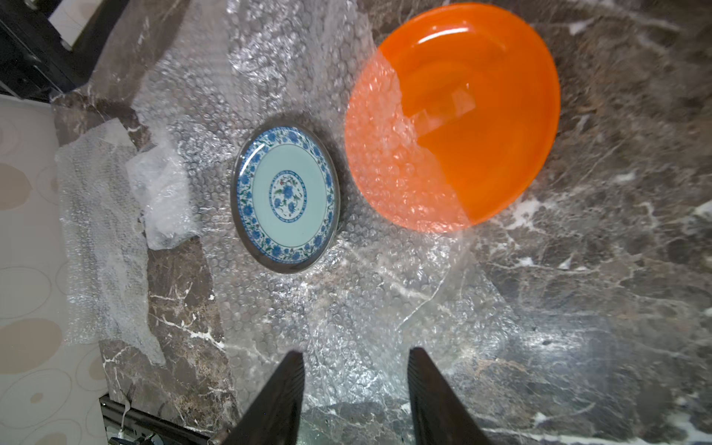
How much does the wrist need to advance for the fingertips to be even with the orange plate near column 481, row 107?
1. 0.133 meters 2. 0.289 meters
1
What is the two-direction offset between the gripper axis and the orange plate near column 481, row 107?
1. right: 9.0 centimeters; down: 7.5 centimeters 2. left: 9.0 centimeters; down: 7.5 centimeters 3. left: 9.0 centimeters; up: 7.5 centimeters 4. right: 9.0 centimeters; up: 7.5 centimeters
4
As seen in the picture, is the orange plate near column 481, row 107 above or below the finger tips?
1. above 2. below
1
